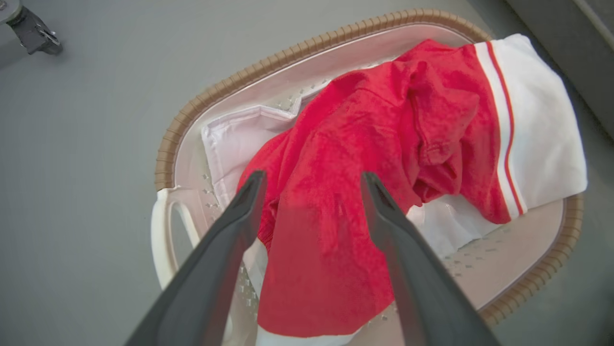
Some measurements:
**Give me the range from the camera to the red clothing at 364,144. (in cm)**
16.9 cm.

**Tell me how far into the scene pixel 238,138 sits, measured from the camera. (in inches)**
8.3 in.

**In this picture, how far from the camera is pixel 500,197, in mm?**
196 mm.

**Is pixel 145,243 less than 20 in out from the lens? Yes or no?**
Yes.

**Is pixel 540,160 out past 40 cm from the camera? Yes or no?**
No.

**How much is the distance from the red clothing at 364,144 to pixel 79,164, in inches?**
15.1 in.

